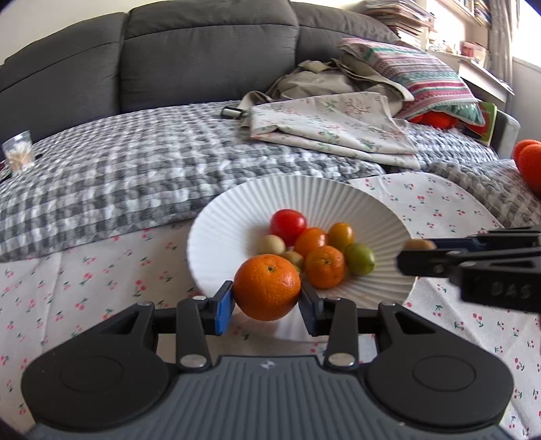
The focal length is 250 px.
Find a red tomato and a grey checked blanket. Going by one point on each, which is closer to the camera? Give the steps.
Red tomato: pixel (288, 222), depth ≈ 25.4 cm
Grey checked blanket: pixel (135, 176), depth ≈ 29.4 cm
Depths: 25.4 < 29.4
Closer to the camera: red tomato
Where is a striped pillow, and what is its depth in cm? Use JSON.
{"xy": [423, 78], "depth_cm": 47.6}
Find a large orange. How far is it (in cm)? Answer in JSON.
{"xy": [267, 288], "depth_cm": 12.9}
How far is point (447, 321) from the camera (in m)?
0.190
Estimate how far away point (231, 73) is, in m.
0.653
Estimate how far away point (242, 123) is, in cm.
45.4
